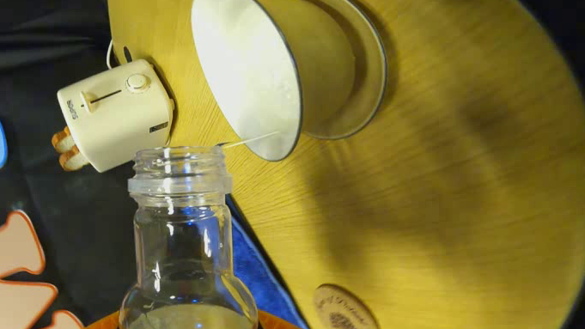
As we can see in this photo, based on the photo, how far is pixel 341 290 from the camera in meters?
0.251

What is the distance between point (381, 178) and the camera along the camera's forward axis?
6.95 inches

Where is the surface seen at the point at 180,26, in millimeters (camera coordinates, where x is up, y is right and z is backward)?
(202, -118, -285)

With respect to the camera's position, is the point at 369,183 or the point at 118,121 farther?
the point at 118,121

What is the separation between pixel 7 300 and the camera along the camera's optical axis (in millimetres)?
227

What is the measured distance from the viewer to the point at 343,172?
0.665 feet

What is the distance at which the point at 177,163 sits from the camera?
0.294 ft

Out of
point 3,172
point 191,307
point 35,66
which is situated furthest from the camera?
point 35,66

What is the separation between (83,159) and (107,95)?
0.473 ft

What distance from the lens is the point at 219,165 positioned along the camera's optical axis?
10.0cm

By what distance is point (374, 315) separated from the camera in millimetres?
220

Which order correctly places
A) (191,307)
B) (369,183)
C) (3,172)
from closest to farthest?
(191,307) → (369,183) → (3,172)

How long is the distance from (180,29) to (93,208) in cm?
39.3

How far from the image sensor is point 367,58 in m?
0.132

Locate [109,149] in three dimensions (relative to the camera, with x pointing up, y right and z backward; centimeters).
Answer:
(3.5, -27.1, -34.8)

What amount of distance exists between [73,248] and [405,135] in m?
0.532

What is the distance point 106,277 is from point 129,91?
0.379 meters

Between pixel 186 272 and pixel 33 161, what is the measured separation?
1.747 ft

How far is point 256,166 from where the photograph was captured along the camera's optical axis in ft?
0.974

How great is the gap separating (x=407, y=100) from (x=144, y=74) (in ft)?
1.201

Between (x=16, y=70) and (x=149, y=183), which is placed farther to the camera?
(x=16, y=70)

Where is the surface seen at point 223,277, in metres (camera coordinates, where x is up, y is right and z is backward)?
(-0.050, -0.025, -0.097)

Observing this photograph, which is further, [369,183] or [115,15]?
[115,15]
